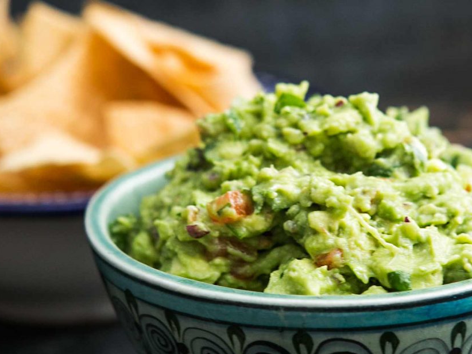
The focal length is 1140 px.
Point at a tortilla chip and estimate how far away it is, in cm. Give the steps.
Position in the image: (64, 162)
Edges: (0, 160), (134, 166)
Apparent size = √((134 − 0)² + (166 − 160)²) = 134 px
Physical size ≈ 5.6 cm
Distance = focal length × physical size ÷ apparent size = 1140 × 5.6 ÷ 134 = 47.6 cm
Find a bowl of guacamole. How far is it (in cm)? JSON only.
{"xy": [328, 203], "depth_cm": 32.1}
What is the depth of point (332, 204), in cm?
32.0
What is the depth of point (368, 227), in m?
0.322
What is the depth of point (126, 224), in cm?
36.8
